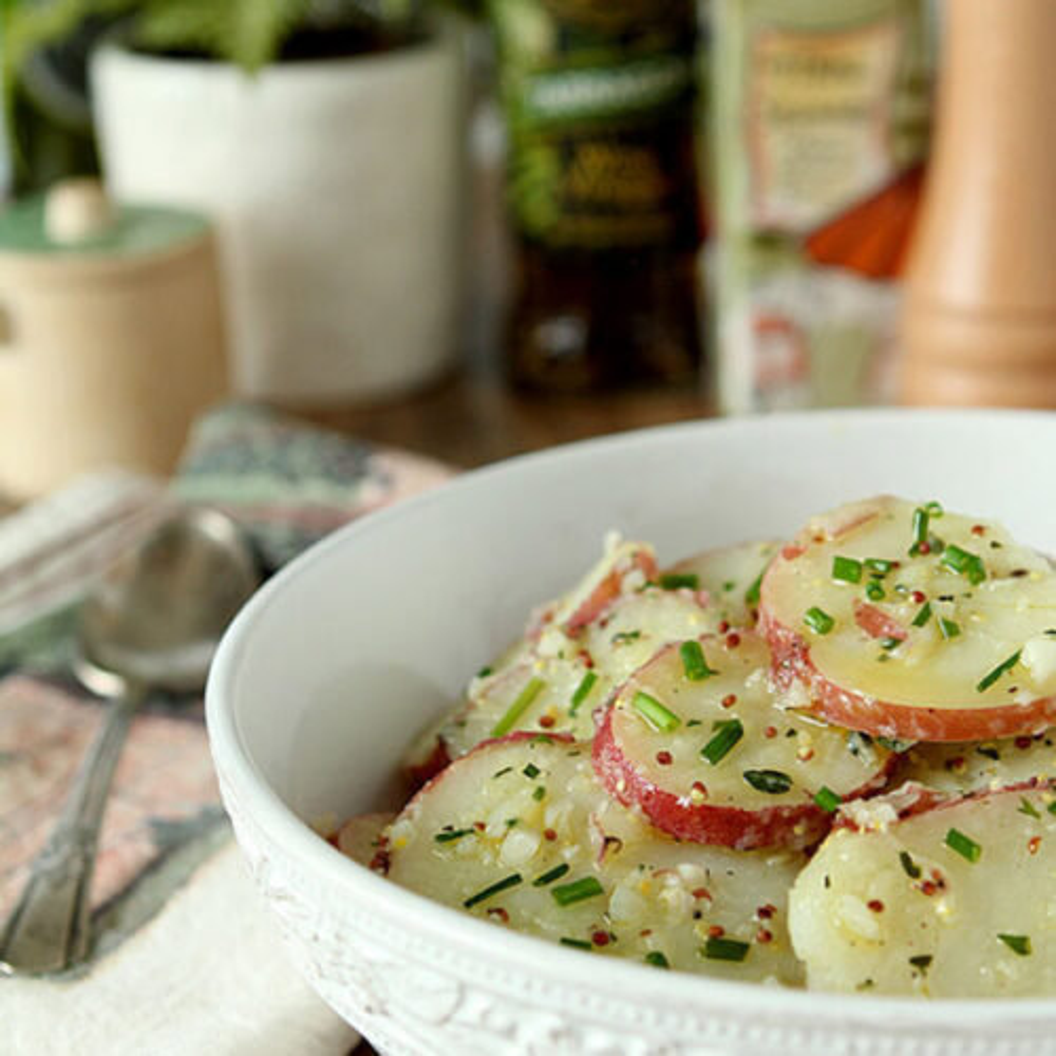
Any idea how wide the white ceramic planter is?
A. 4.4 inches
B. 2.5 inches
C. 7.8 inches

A. 4.4 inches

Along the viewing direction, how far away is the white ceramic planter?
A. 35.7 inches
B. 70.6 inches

A. 35.7 inches

